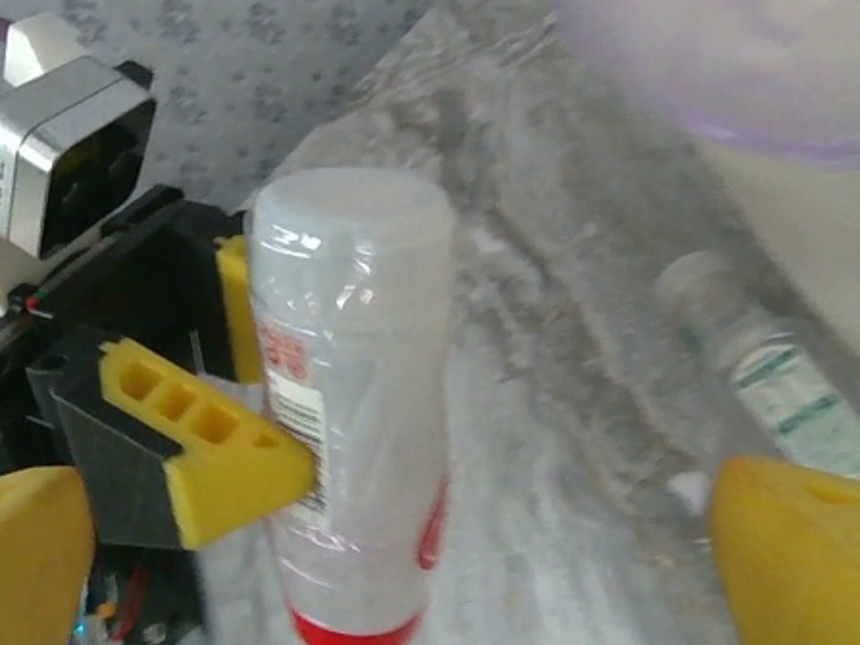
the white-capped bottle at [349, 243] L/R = left
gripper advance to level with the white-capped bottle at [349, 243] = 8.7 cm
